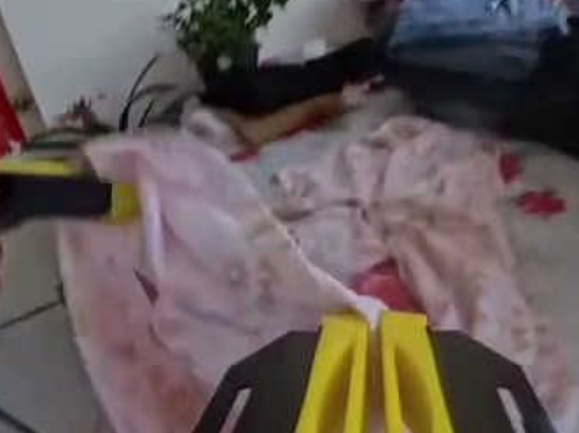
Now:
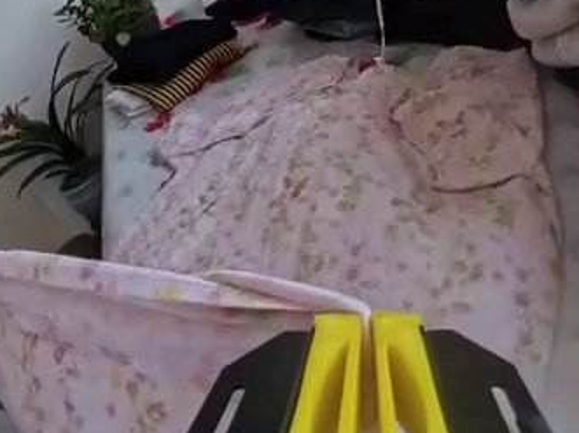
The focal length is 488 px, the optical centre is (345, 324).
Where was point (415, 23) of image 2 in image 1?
[538, 124]
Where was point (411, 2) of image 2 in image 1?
[540, 102]
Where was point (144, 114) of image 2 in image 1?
[229, 143]
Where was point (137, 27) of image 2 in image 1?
[239, 56]
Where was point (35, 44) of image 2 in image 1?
[127, 45]
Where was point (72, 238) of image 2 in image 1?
hidden
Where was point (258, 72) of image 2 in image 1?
[359, 133]
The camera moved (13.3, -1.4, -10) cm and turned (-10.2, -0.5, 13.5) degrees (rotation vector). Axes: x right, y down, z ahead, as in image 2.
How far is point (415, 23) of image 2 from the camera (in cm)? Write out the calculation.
Same point in image 1: (538, 124)
Lens distortion: too large to triangulate
Depth ≈ 89.6 cm
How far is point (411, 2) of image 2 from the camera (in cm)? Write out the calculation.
Same point in image 1: (540, 102)
Lens distortion: too large to triangulate
Depth ≈ 86.3 cm
